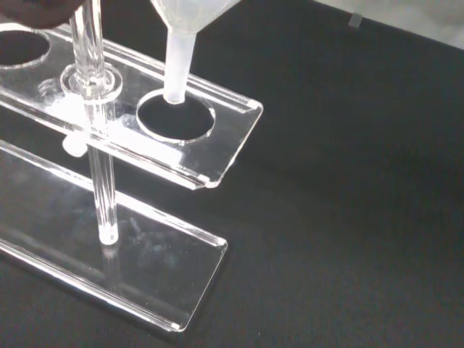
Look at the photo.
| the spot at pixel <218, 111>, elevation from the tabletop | 0.18 m |
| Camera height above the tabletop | 0.36 m |
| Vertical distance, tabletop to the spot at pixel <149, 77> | 0.18 m |
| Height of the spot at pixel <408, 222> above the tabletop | 0.00 m |
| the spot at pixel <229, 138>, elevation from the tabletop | 0.18 m |
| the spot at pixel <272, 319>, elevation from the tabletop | 0.00 m |
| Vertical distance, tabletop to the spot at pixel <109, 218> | 0.04 m |
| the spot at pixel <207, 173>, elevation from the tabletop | 0.18 m |
